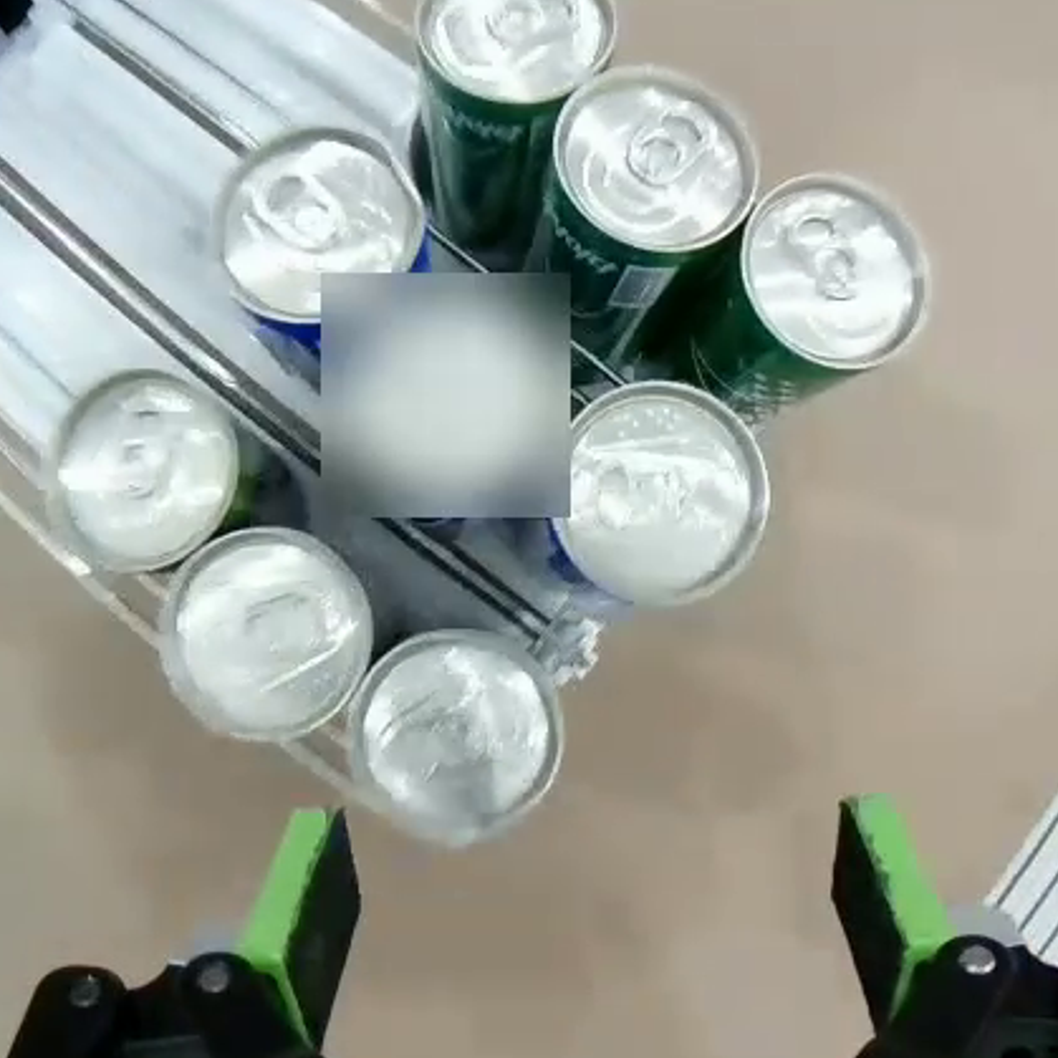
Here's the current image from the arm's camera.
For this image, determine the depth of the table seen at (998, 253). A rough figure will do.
15 in.
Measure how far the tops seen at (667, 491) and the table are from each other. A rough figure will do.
11 in.
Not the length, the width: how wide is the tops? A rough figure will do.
2 in.
